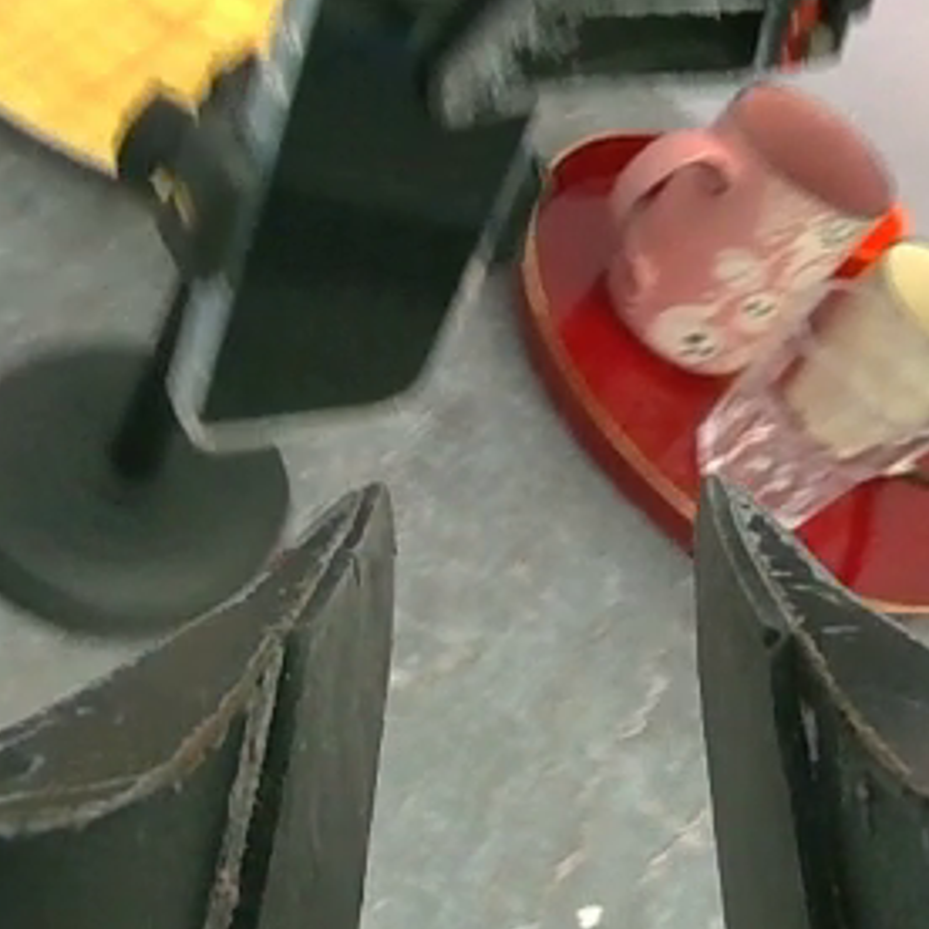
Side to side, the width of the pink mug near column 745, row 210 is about 13.9 cm.
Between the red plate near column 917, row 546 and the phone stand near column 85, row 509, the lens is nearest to the phone stand.
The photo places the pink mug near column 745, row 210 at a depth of 57.4 cm.
